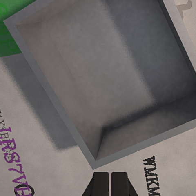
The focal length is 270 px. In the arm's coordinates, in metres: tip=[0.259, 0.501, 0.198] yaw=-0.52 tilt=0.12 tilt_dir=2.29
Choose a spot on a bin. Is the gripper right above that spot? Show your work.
Bin: at (116, 72)
Where the gripper would land: (131, 76)
Offset right in the picture ~ -0.014 m
Offset up in the picture ~ 0.004 m
Picture right, in the arm's axes = (cos(yaw), sin(yaw)) = (cos(-0.52), sin(-0.52)) = (0.868, -0.497)
Picture up, in the arm's axes = (-sin(yaw), cos(yaw)) = (0.497, 0.868)
Move = offset right * picture right + offset up * picture up = -0.014 * (0.868, -0.497) + 0.004 * (0.497, 0.868) = (-0.010, 0.010) m
New position = tip + move = (0.259, 0.501) + (-0.010, 0.010) = (0.249, 0.511) m
Length of the move = sqrt((-0.010)**2 + 0.010**2) = 0.014 m
Lined up (within 0.02 m)? 0.014 < 0.02, so yes
